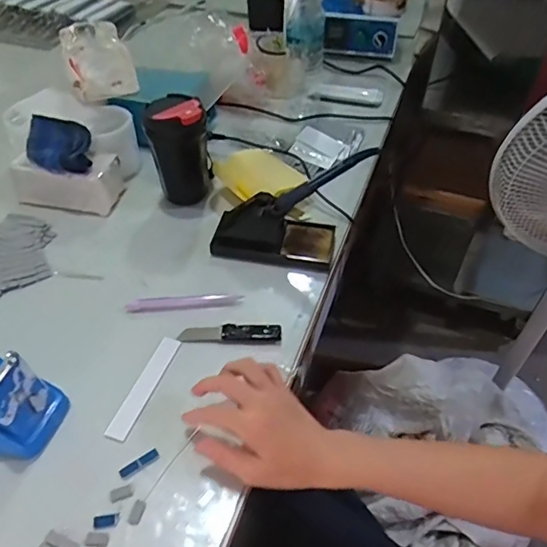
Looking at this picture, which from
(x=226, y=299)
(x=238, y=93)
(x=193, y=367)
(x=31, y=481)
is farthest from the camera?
(x=238, y=93)

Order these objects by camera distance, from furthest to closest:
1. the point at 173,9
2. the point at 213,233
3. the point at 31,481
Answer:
the point at 173,9 → the point at 213,233 → the point at 31,481

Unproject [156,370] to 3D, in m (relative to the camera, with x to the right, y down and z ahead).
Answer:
(-0.129, 0.107, 0.548)

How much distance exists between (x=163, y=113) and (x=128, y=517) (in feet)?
1.524

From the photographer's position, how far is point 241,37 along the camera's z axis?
86.1 centimetres

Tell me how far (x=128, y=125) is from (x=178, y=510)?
53.9 cm

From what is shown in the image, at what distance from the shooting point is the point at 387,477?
0.439 m

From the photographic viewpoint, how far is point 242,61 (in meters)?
0.859

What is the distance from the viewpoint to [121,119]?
28.93 inches

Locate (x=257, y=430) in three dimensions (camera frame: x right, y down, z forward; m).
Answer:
(-0.014, 0.141, 0.448)

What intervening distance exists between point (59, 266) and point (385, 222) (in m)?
0.879

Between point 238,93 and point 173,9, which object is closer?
point 238,93

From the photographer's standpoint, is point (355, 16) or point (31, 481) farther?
point (355, 16)

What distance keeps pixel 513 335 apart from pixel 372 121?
1.063m

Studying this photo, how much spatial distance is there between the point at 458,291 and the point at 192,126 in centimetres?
121.9

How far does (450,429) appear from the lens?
3.181 feet

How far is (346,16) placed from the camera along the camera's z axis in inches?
39.18

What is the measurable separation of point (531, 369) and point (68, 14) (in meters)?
1.526

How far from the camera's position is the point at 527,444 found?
0.948 metres

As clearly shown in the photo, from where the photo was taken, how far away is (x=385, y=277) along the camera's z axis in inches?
60.03

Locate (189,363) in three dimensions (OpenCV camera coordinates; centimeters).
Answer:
(-9.4, 10.0, 55.4)

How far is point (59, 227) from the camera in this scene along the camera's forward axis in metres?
0.714

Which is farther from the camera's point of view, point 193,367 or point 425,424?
point 425,424
